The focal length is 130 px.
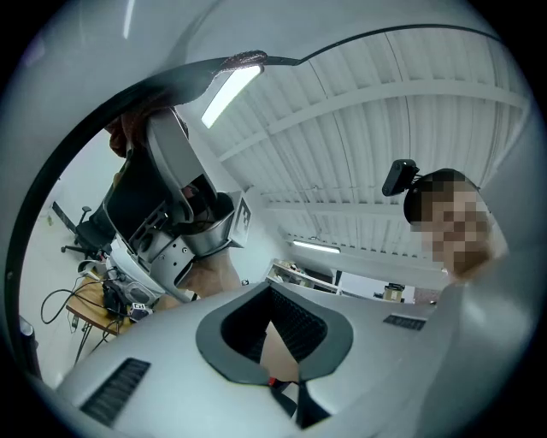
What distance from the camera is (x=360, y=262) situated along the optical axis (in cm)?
279.1

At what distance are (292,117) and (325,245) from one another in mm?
2426

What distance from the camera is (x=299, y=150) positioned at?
1630mm

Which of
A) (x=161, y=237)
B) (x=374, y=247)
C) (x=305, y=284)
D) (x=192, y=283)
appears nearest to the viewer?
(x=161, y=237)

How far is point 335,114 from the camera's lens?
1.03 meters

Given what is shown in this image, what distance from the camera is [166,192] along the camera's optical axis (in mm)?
97

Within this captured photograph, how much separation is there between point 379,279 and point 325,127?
3.60m

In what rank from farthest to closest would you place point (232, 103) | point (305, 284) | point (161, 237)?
point (305, 284)
point (232, 103)
point (161, 237)

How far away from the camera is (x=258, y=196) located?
119.20 inches

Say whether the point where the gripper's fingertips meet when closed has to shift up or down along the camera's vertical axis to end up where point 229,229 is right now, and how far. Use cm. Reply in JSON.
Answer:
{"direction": "up", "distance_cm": 3.6}

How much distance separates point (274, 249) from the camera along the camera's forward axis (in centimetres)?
366.5

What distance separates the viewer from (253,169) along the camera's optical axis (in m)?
2.46

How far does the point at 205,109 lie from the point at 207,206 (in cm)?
246.9

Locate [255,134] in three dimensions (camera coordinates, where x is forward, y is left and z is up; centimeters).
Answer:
(159.8, 21.3, 108.9)

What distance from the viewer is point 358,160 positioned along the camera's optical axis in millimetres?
1289

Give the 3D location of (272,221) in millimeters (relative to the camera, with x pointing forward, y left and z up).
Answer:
(3470, -41, -188)

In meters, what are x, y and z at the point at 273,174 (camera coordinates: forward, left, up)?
(2.301, -0.044, 0.719)

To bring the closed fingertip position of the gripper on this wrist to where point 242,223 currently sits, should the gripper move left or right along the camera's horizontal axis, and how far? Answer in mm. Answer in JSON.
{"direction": "left", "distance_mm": 47}

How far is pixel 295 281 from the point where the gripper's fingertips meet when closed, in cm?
384.2

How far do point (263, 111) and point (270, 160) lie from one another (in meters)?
0.78

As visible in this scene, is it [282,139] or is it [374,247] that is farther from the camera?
[374,247]

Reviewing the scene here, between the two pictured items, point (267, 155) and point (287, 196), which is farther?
point (287, 196)

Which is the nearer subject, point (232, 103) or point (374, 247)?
point (232, 103)

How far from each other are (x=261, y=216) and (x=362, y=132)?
8.474 ft

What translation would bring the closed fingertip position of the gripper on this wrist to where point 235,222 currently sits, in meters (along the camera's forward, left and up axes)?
(0.042, 0.051, 0.043)

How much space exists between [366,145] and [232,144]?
6.848 ft

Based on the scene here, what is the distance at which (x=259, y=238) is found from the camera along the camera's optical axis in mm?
3151
